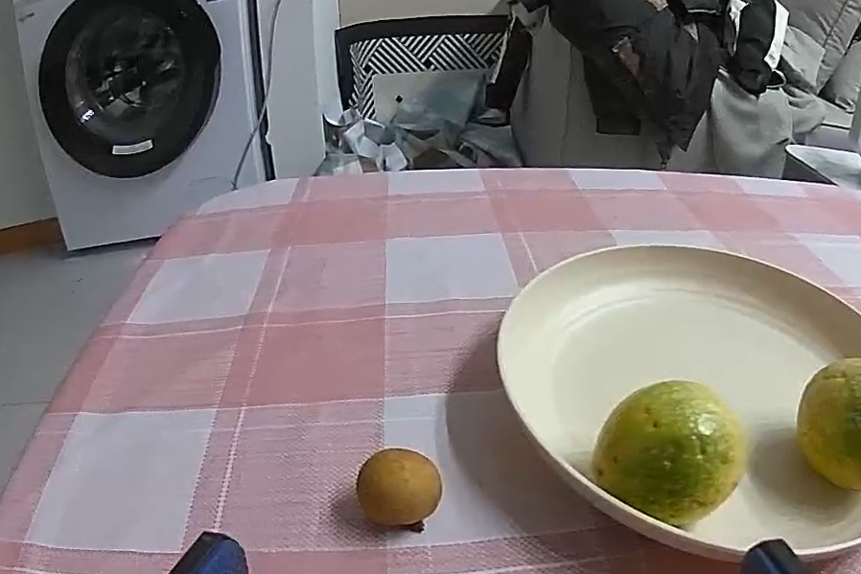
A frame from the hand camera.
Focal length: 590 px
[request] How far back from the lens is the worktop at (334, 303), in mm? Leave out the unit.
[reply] 304
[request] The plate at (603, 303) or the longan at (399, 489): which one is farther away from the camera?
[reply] plate
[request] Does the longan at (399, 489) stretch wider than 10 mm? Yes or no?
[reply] yes
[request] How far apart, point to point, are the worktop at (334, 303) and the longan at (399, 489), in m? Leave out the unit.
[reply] 0.150
